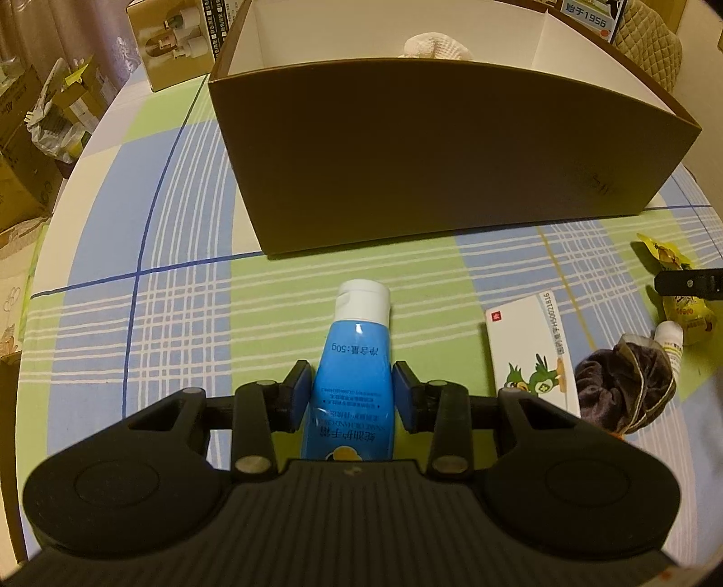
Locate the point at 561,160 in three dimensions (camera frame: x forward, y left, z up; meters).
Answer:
(0.164, -0.124, 0.077)

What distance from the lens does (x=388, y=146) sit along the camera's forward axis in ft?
0.470

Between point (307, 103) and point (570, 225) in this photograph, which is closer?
point (307, 103)

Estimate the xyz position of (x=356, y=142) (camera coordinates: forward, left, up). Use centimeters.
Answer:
(13.9, -0.1, 6.4)

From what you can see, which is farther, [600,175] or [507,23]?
[507,23]

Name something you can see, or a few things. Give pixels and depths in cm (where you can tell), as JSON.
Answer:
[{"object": "dark scrunchie", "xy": [628, 388], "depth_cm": 11.9}, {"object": "white cap", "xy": [363, 302], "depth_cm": 16.1}, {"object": "small white bottle", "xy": [673, 342]}, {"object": "green bird", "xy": [528, 356], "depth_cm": 14.2}, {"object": "brown cardboard box", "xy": [433, 153], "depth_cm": 15.1}]

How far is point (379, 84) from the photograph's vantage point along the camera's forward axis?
0.114m

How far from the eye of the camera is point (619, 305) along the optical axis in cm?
19.1

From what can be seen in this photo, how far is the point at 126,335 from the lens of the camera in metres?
0.179

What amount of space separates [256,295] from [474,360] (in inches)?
5.15

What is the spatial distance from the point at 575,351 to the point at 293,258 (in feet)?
0.616

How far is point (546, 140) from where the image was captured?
149 millimetres

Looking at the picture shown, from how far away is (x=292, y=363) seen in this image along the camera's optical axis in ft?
0.576

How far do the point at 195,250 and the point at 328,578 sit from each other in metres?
0.215

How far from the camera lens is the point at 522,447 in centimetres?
6.1

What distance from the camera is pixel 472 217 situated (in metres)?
0.204

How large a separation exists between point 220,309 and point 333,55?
292mm
